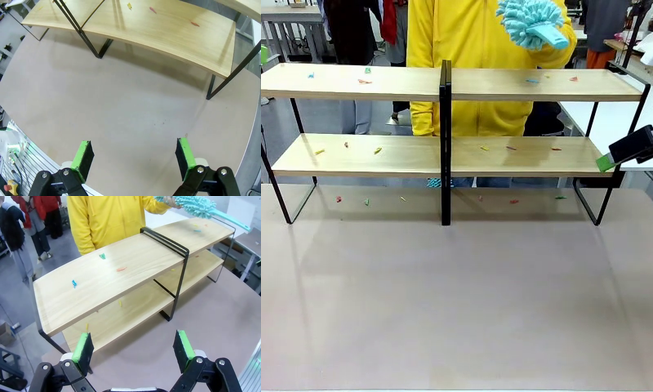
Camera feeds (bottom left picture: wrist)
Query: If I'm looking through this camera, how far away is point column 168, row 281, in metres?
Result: 0.582 m
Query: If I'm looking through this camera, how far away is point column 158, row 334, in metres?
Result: 0.611 m
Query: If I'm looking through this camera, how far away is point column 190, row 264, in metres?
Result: 0.644 m
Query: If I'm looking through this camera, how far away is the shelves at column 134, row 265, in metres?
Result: 0.376 m
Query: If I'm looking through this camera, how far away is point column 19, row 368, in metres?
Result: 1.258 m
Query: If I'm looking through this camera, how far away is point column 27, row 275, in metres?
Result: 2.249 m
